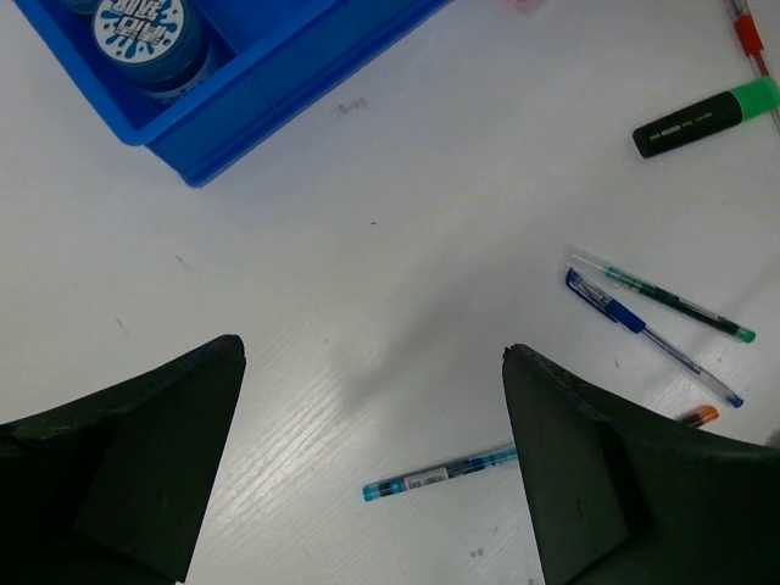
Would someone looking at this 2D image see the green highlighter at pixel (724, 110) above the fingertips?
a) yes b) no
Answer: a) yes
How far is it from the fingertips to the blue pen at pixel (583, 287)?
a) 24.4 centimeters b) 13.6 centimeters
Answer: a) 24.4 centimeters
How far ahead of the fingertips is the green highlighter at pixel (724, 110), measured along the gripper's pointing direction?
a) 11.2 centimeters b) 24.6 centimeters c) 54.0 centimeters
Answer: b) 24.6 centimeters
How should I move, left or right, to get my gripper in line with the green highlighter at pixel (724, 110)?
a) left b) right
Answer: b) right
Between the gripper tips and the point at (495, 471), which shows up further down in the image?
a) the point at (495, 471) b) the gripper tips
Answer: a) the point at (495, 471)
